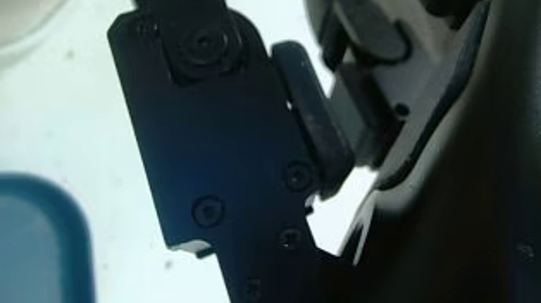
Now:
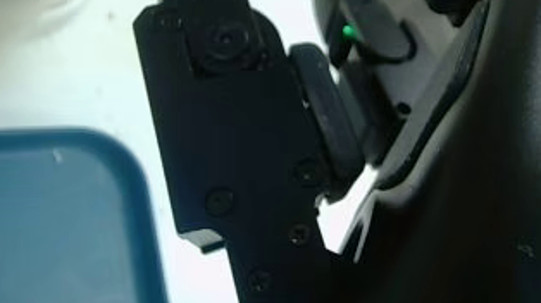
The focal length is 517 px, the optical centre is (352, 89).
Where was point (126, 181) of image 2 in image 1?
[67, 233]
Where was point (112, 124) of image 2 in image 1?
[59, 170]
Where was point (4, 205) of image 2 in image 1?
out of view
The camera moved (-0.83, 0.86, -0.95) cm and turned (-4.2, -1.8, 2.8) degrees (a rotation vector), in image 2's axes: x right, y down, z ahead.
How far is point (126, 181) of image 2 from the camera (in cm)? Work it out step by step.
In image 1: (67, 233)
Lens distortion: small
With the camera's turn undone = (67, 233) rotated by (4.2, 1.8, -2.8) degrees = (99, 204)
Parallax in x = 99 − 126 = -27 px
Pixels from centre = 99 − 352 = -253 px
Depth = (focal length × move right − pixels from centre × move ahead) / parallax = (517 × (-0.83) − (-253) × (-0.95)) / (-27) = (-429.11 − 240.35) / (-27) = -669.46 / (-27) = 24.8 cm
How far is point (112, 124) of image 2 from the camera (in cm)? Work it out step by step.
In image 1: (59, 170)
Lens distortion: small
With the camera's turn undone = (59, 170) rotated by (4.2, 1.8, -2.8) degrees = (86, 144)
Parallax in x = 86 − 112 = -26 px
Pixels from centre = 86 − 352 = -266 px
Depth = (focal length × move right − pixels from centre × move ahead) / parallax = (517 × (-0.83) − (-266) × (-0.95)) / (-26) = (-429.11 − 252.7) / (-26) = -681.81 / (-26) = 26.2 cm
